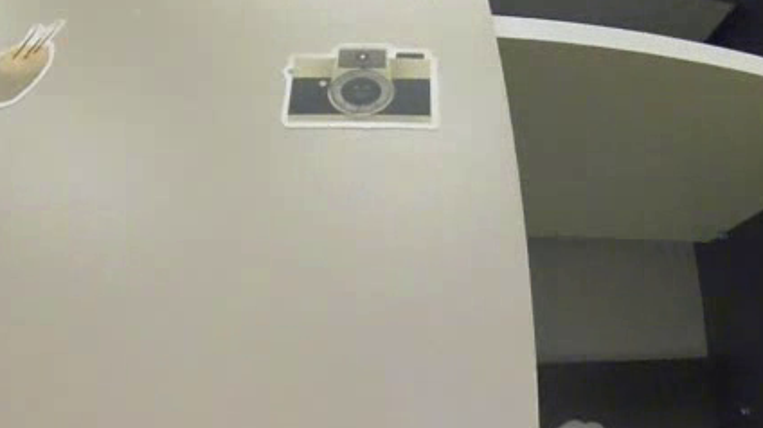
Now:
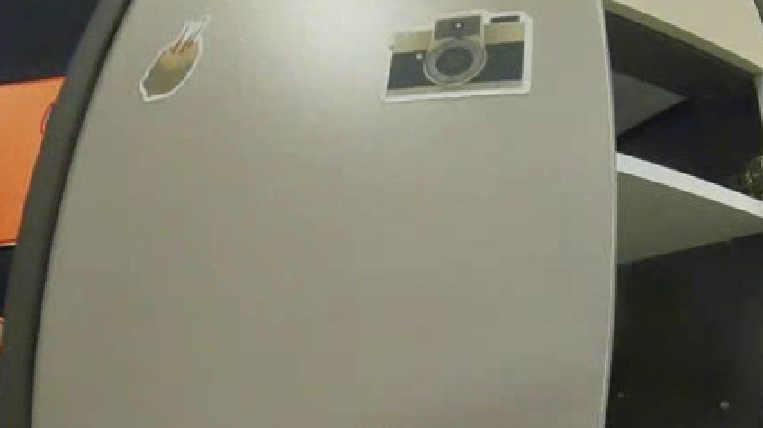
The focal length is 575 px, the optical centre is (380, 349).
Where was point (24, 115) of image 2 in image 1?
hidden
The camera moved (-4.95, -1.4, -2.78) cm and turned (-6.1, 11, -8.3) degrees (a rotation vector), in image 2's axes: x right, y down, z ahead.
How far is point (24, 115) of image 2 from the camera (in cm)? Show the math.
In image 1: hidden, so can't triangulate
Depth: about 26.6 cm
